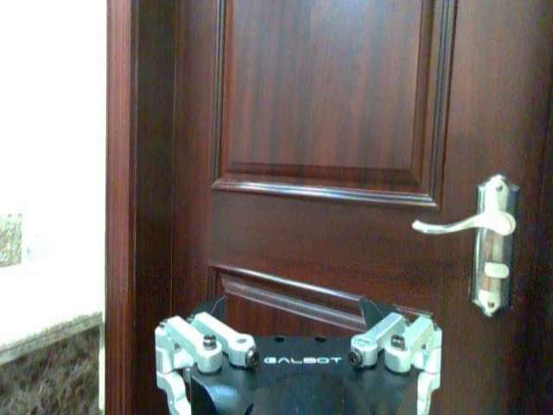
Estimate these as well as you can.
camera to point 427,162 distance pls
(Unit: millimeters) Estimated at 440 millimeters.
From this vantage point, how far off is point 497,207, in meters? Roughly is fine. Estimated at 0.39 meters.
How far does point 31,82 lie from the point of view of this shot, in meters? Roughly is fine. Estimated at 0.79 meters.
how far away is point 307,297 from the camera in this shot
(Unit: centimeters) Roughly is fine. About 54 centimeters.
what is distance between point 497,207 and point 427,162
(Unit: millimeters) approx 101 millimeters
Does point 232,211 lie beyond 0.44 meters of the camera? Yes.
